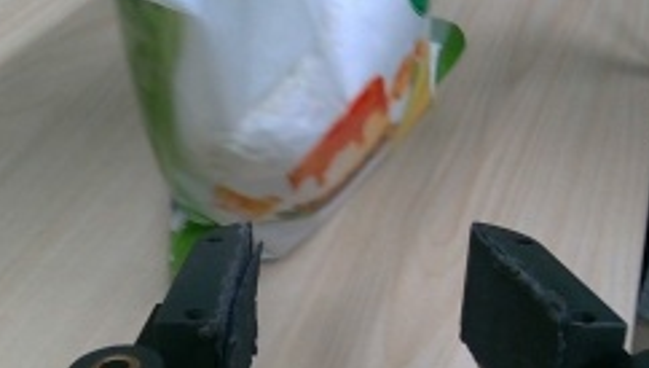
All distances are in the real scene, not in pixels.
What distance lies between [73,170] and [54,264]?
0.041m

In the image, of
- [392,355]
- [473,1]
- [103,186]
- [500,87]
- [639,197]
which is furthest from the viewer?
[473,1]

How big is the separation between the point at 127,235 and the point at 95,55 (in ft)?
0.332

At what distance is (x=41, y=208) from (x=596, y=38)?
27.3 cm

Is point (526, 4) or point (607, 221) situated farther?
point (526, 4)

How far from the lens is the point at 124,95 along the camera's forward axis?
0.798 feet

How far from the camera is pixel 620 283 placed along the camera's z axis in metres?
0.205

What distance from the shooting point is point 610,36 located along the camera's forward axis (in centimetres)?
30.9

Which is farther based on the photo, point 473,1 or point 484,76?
point 473,1

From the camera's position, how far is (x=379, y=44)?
0.534 ft

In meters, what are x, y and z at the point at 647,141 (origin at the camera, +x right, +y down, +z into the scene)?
(0.140, -0.018, 0.258)

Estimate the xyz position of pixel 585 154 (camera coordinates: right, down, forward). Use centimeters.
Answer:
(11.0, -1.2, 24.8)

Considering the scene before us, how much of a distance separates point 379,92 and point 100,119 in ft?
0.407

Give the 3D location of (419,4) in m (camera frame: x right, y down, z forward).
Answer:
(0.027, -0.052, 0.174)

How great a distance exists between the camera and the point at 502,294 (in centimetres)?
9.0

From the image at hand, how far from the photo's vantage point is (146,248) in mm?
195

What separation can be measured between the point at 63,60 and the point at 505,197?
0.636 feet

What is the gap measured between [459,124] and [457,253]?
0.068 m

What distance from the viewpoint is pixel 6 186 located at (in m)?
0.206

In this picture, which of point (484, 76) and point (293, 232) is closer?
point (293, 232)

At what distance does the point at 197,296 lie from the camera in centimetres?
7.8

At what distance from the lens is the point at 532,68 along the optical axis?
11.19 inches

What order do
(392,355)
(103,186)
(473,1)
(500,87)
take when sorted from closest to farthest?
(392,355) < (103,186) < (500,87) < (473,1)
